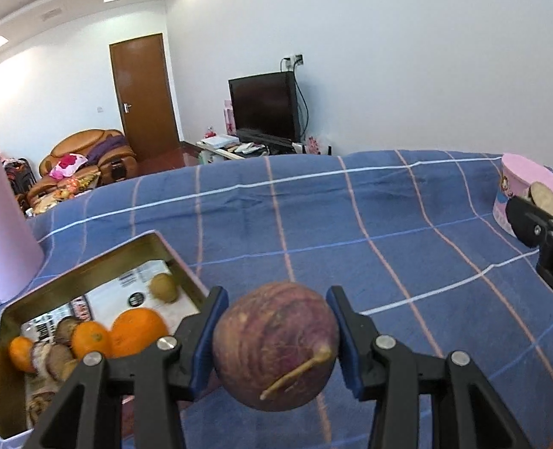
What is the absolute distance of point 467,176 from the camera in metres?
0.295

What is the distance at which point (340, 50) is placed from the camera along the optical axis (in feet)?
3.682

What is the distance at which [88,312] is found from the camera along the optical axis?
0.196m

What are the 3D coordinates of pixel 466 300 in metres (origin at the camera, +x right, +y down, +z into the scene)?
(0.163, 0.064, 0.173)

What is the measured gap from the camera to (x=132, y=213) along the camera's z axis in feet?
0.968

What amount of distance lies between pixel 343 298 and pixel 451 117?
1.096 metres

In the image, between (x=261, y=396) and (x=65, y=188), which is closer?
(x=261, y=396)

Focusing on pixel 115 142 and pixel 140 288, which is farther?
pixel 115 142

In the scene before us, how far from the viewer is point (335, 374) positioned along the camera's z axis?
0.146m

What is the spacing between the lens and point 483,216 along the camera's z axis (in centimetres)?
27.6

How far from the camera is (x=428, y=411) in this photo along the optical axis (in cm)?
10.9

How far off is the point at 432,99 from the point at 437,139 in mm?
172

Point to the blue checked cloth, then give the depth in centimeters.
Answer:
[368,225], 28.2 centimeters

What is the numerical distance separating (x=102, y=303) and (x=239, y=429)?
178 millimetres

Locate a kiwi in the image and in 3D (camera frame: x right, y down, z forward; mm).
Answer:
(164,287), at (-97, 54, 206)

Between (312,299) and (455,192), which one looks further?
(455,192)

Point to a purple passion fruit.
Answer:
(275, 340)

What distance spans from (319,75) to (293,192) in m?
1.324

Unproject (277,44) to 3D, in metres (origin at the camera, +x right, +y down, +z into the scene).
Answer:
(0.007, -1.210, 1.461)

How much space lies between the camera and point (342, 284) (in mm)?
216
